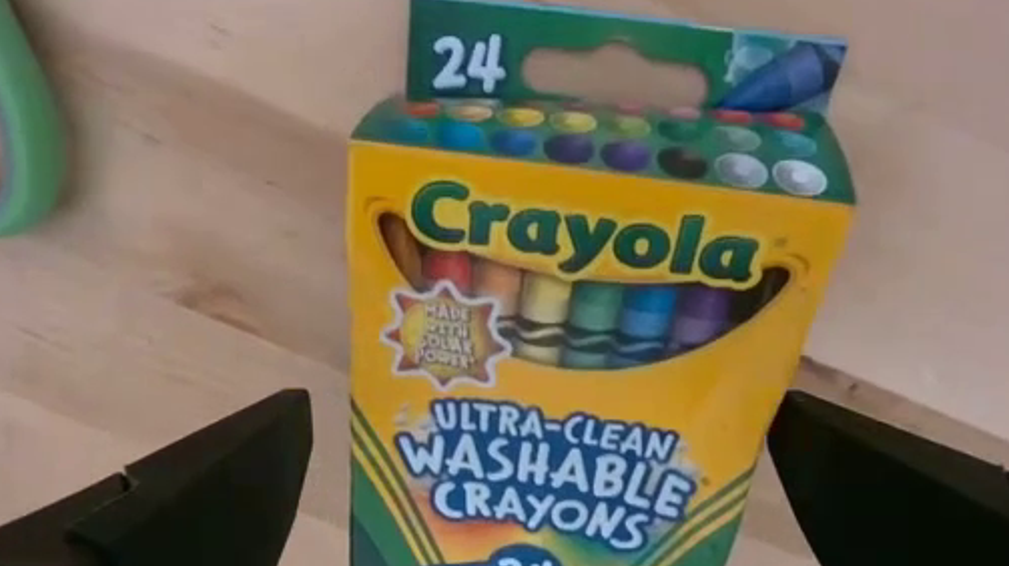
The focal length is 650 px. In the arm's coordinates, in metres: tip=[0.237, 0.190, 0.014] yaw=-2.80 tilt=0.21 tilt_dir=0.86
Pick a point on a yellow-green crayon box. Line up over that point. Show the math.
Yellow-green crayon box: at (592, 340)
Where the gripper would land: (562, 410)
Offset right in the picture ~ 0.004 m
Offset up in the picture ~ 0.019 m
Picture right, in the arm's axes = (cos(yaw), sin(yaw)) = (cos(-2.80), sin(-2.80)) = (-0.942, -0.335)
Picture up, in the arm's axes = (-sin(yaw), cos(yaw)) = (0.335, -0.942)
Move = offset right * picture right + offset up * picture up = 0.004 * (-0.942, -0.335) + 0.019 * (0.335, -0.942) = (0.003, -0.019) m
Target = tip + move = (0.237, 0.190) + (0.003, -0.019) = (0.240, 0.171) m
Distance to move = sqrt(0.003**2 + (-0.019)**2) = 0.019 m
Lined up to begin with (within 0.02 m)? 0.019 < 0.02, so yes
